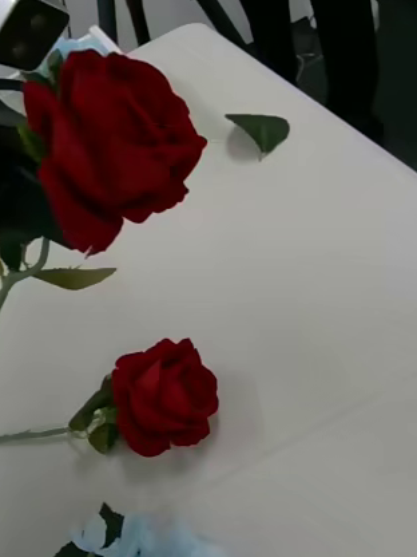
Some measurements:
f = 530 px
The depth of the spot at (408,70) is 2031 millimetres.
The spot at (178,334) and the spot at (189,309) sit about 31 millimetres from each other.
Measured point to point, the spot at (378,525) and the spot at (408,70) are 2026 millimetres apart.
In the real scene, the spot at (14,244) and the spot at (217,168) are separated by 433 millimetres, point to point.
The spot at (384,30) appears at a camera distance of 2289 millimetres.
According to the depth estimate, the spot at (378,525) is 360 millimetres from the camera.
